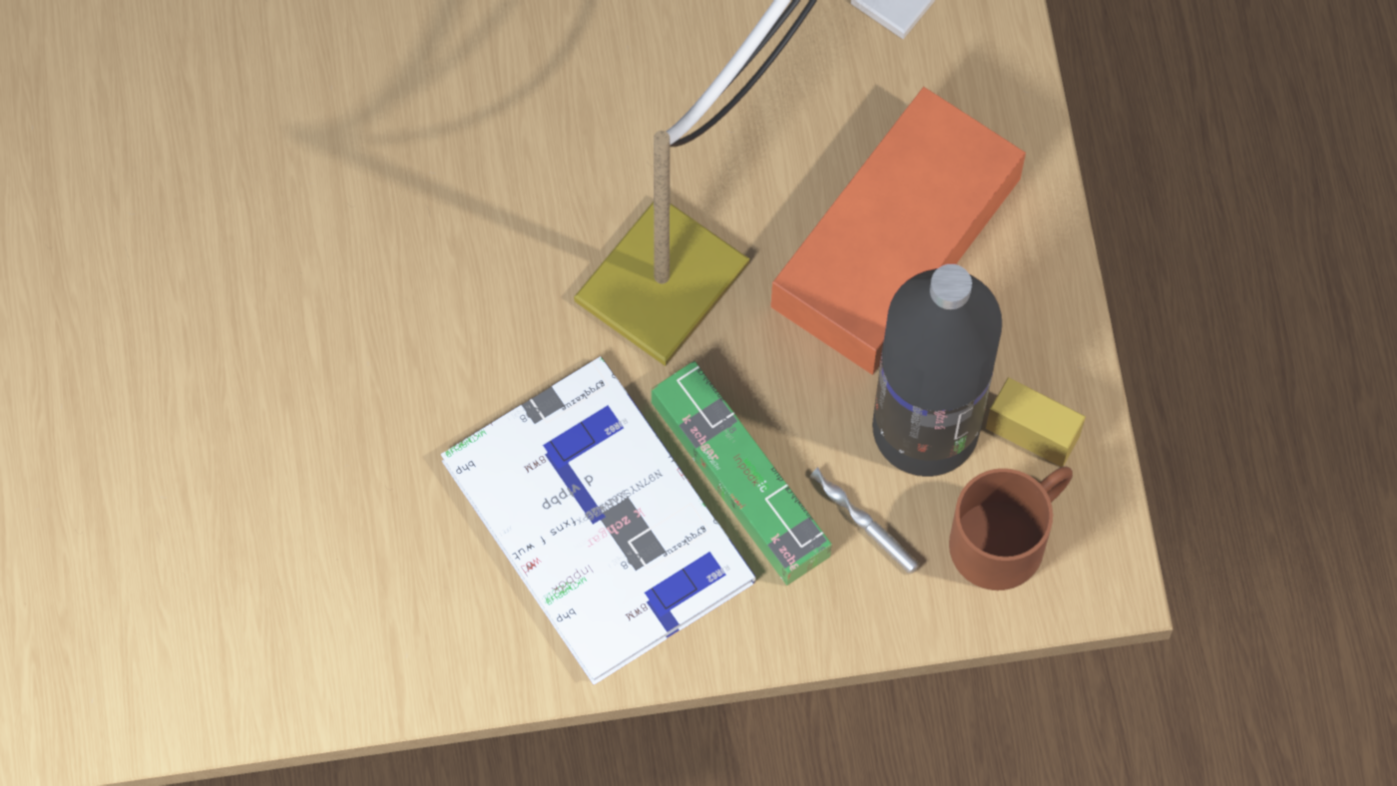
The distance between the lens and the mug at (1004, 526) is three hundred twenty-six centimetres.
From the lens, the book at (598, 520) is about three hundred twenty-four centimetres away.
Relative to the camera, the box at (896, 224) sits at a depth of three hundred twenty-nine centimetres.
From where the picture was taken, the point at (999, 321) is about three hundred seven centimetres away.
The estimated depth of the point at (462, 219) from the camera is three hundred thirty-five centimetres.
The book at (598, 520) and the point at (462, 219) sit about twenty-nine centimetres from each other.
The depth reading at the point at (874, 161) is three hundred thirty-one centimetres.
